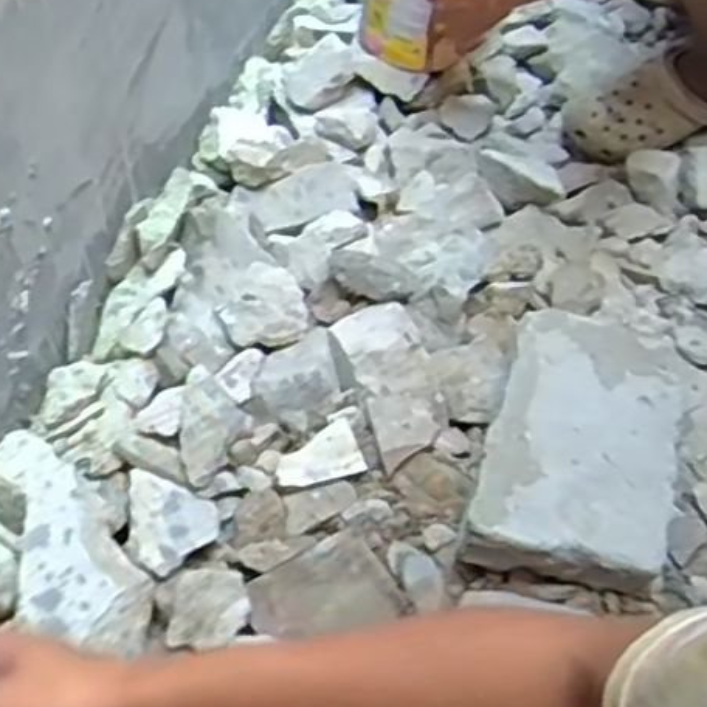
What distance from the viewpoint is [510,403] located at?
2.838 feet

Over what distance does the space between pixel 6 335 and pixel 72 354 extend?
0.428 ft

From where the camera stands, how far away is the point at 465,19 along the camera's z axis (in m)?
1.14

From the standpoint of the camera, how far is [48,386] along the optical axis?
94.0cm

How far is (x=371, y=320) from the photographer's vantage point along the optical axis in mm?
1036

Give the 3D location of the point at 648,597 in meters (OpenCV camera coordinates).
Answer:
(0.252, 0.208, 0.850)

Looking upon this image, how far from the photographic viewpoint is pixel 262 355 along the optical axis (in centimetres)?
99.3

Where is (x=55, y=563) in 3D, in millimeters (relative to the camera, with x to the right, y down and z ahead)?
(-244, 171, 805)

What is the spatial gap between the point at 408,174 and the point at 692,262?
35.0 cm

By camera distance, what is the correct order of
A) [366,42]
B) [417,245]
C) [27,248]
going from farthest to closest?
[366,42]
[417,245]
[27,248]

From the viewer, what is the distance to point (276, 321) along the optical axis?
3.350 ft

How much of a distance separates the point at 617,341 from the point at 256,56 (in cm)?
65.4

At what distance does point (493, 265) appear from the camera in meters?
1.09

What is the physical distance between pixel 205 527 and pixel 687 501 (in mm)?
438

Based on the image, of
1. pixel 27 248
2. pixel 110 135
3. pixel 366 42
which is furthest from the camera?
pixel 366 42

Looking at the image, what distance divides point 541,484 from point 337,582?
189 mm

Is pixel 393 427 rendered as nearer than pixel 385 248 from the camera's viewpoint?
Yes

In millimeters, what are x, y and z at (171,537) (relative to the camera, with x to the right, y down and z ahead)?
(-153, 154, 830)

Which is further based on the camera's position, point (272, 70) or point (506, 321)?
point (272, 70)

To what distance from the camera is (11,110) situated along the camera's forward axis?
79.5 centimetres

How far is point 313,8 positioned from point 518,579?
33.91 inches

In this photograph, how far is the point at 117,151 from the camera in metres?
1.00

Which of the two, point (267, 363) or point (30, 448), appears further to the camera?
point (267, 363)
